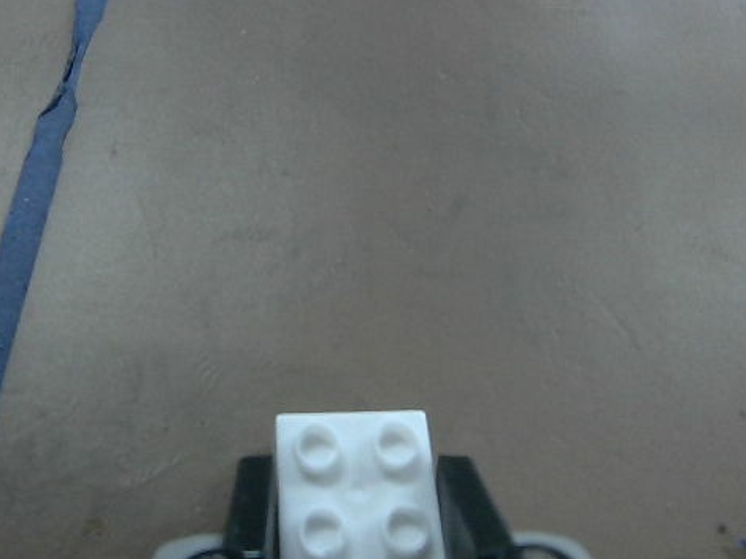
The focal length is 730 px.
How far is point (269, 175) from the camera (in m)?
0.205
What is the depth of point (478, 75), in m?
0.231
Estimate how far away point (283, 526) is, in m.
0.138
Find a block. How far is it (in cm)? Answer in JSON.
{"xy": [356, 483], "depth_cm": 14.3}
